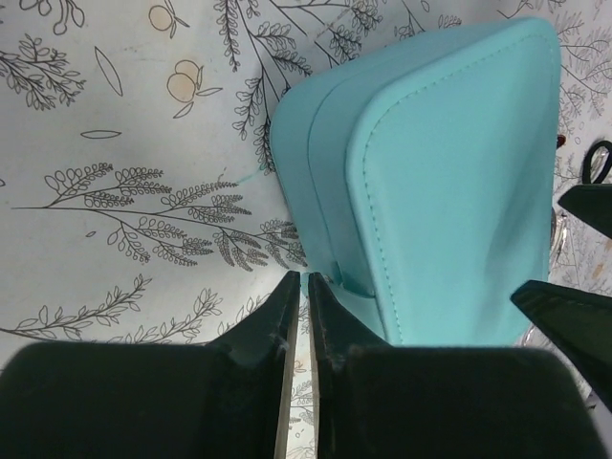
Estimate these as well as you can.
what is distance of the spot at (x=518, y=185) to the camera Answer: 0.150 meters.
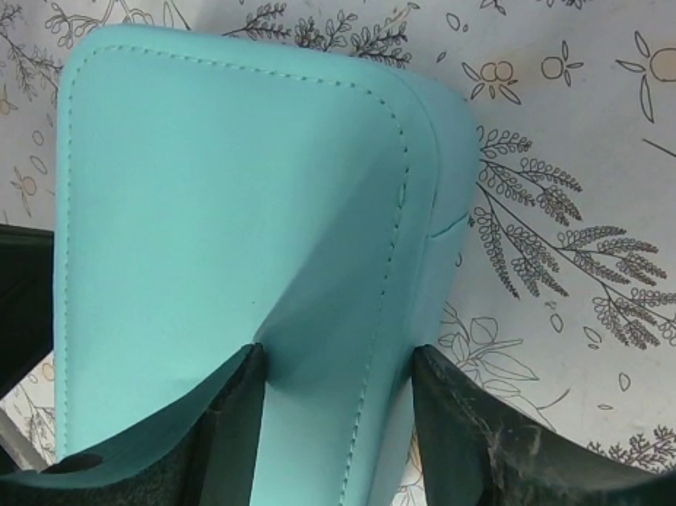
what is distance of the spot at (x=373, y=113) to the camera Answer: 0.123 meters.
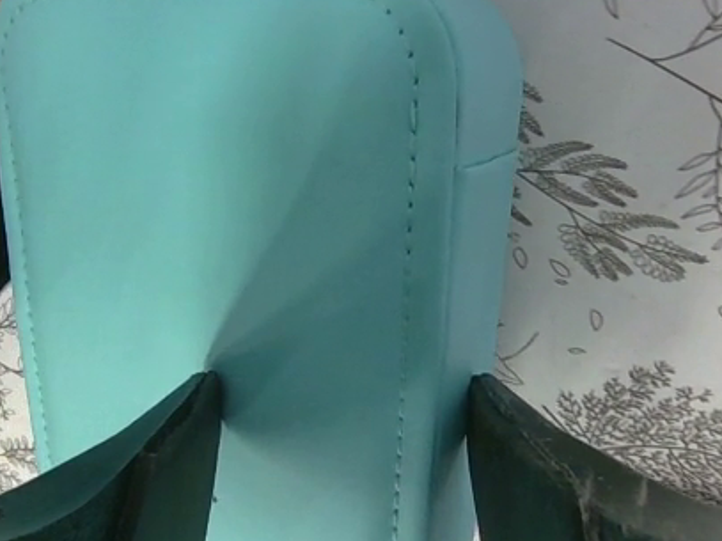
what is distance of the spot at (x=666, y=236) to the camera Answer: 0.167 meters.
